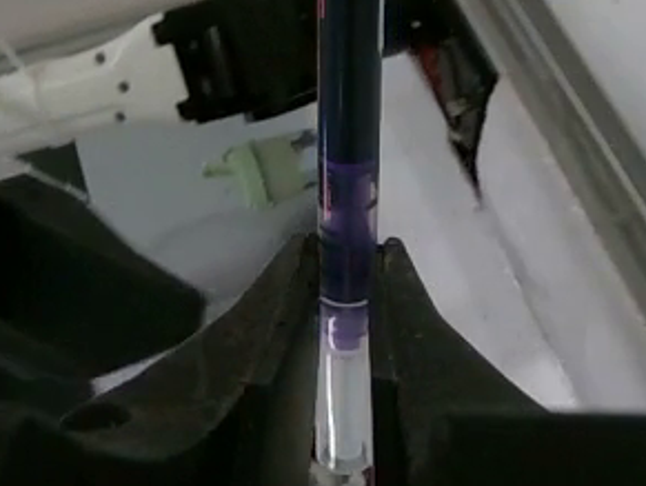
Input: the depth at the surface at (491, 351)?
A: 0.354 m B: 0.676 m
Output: B
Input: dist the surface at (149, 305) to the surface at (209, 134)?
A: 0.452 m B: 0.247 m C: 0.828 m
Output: C
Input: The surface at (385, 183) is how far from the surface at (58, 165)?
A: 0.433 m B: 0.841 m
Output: A
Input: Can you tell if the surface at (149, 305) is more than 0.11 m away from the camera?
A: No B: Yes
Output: B
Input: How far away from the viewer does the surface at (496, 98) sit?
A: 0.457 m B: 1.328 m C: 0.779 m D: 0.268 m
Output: A
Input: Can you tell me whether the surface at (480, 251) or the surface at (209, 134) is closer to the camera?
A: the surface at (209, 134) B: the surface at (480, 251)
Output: B
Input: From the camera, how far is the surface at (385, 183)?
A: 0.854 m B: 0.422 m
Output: A
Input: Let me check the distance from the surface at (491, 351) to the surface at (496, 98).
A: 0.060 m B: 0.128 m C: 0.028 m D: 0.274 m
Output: D
